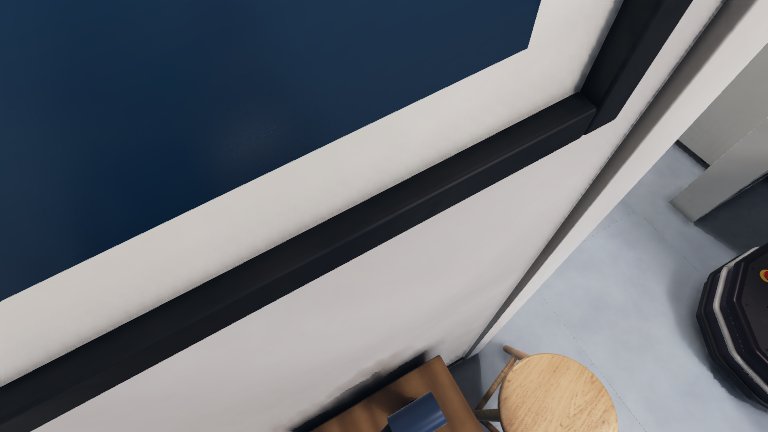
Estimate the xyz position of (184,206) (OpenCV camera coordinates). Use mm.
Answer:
(-55, -3, 102)

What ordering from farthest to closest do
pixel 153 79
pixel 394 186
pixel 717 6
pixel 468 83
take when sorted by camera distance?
1. pixel 717 6
2. pixel 394 186
3. pixel 468 83
4. pixel 153 79

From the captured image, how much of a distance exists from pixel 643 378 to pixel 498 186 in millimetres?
1555

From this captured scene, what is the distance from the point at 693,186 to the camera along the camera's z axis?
1.52 m

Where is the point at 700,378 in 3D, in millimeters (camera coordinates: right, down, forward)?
(1143, 587, 1340)

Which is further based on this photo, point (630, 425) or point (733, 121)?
point (733, 121)

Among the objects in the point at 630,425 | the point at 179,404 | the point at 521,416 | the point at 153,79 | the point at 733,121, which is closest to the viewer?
the point at 153,79

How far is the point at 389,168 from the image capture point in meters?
0.14

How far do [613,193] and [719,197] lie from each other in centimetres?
153.9

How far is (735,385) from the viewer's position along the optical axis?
1290 millimetres

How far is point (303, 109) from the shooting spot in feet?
0.32

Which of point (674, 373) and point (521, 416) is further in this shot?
point (674, 373)

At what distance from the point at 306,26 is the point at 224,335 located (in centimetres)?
18.3

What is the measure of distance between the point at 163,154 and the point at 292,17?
1.70 inches

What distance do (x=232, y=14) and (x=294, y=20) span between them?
12 mm

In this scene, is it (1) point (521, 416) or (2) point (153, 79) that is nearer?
(2) point (153, 79)

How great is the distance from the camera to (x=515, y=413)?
96.2cm

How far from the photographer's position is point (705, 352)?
4.516 feet

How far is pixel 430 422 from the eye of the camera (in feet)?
1.59

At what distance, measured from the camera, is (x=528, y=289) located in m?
0.63

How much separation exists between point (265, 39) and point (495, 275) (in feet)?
1.39

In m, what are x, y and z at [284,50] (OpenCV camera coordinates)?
(-0.022, -0.036, 0.081)

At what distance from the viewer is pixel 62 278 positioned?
102 mm
